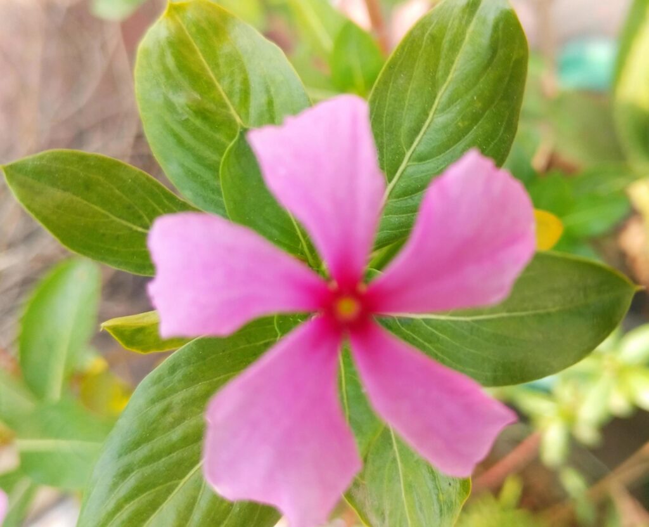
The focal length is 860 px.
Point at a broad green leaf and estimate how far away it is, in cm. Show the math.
Location: (528, 323)
Endpoints: (426, 352), (634, 290)
Size in the image = √((634 - 426)² + (352 - 290)²) = 217 px
True size ≈ 2.8 cm
Depth = focal length × true size / size in the image = 860 × 2.8 / 217 = 11.1 cm
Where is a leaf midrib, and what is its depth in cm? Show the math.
Location: (504, 314)
Endpoints: (393, 316), (623, 295)
Size in the image = √((623 - 393)² + (316 - 295)²) = 231 px
True size ≈ 3.1 cm
Depth = focal length × true size / size in the image = 860 × 3.1 / 231 = 11.5 cm
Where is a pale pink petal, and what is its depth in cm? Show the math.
Location: (327, 179)
Endpoints: (307, 110), (357, 282)
Size in the image = √((357 - 307)² + (282 - 110)²) = 179 px
True size ≈ 1.9 cm
Depth = focal length × true size / size in the image = 860 × 1.9 / 179 = 9.1 cm
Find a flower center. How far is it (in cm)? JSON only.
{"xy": [346, 305], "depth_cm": 10.0}
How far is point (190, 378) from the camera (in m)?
0.12
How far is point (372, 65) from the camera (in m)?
0.17
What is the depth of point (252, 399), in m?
0.09
